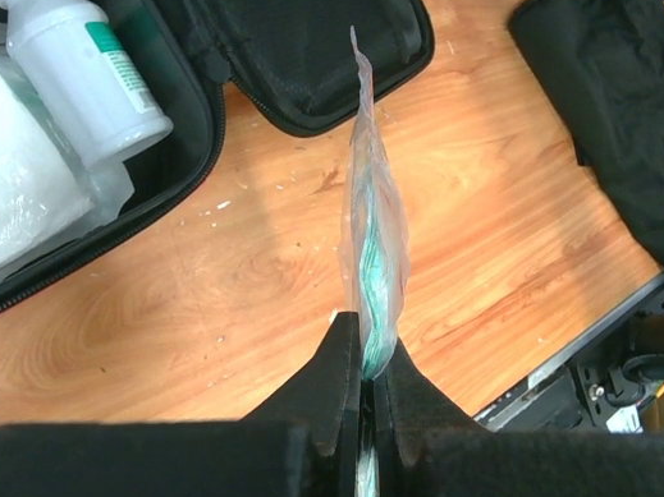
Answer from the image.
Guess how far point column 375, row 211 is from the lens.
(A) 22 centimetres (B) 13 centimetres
B
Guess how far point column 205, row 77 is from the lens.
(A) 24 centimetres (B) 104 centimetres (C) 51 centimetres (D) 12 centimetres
A
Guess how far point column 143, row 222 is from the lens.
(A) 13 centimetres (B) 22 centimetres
B
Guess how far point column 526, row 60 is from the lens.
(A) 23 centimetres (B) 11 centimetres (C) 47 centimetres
C
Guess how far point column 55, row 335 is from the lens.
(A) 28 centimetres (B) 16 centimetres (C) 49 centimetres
A
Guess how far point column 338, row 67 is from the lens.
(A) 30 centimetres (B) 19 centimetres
A
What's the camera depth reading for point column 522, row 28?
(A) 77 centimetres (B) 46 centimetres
B
